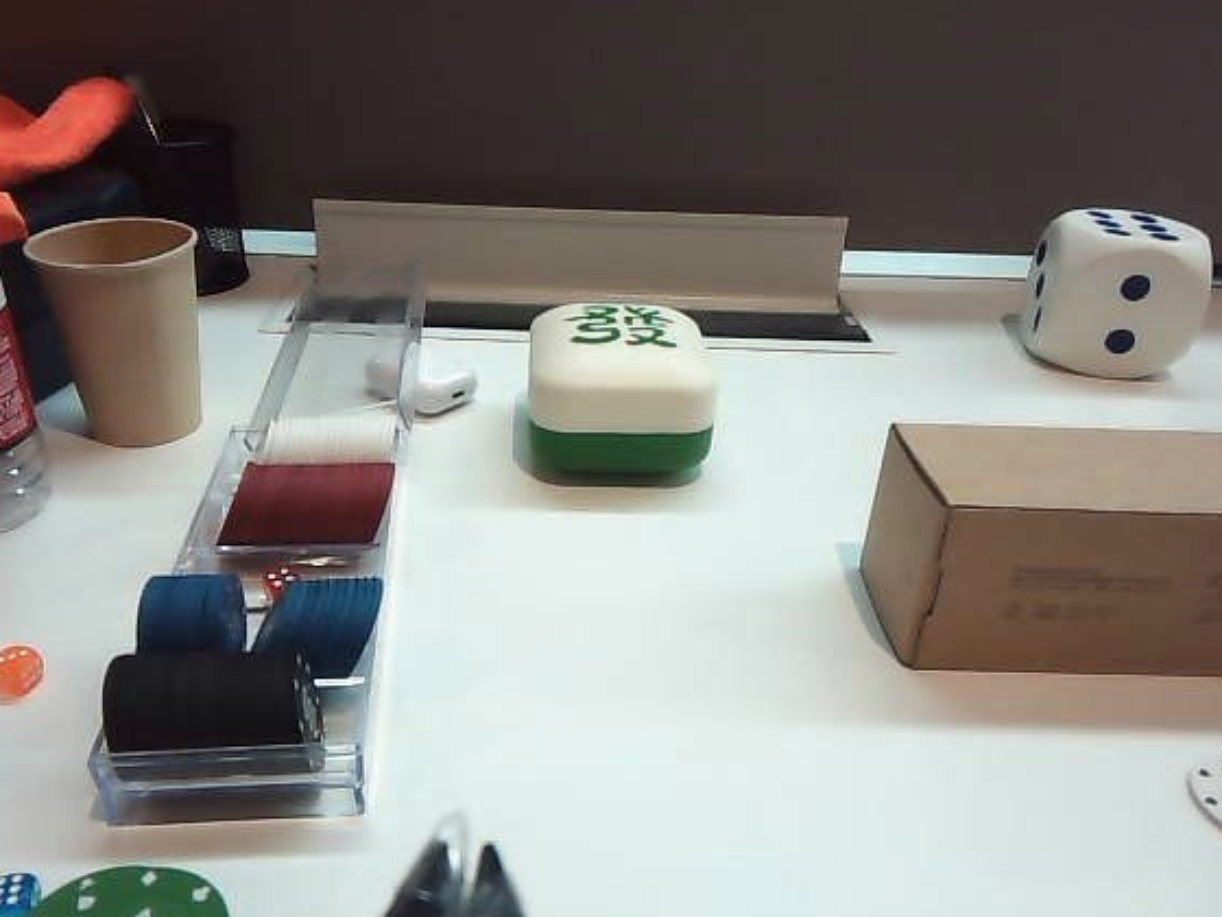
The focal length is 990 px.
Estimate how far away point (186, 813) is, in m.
0.28
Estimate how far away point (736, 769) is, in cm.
30.7
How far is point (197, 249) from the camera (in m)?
0.65
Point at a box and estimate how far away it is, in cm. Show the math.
Location: (1028, 549)
Edges: (1047, 669), (1052, 429)
Apparent size = √((1052 − 1047)² + (669 − 429)²) = 240 px
True size ≈ 8.7 cm
Depth = focal length × true size ÷ apparent size = 990 × 8.7 ÷ 240 = 35.9 cm
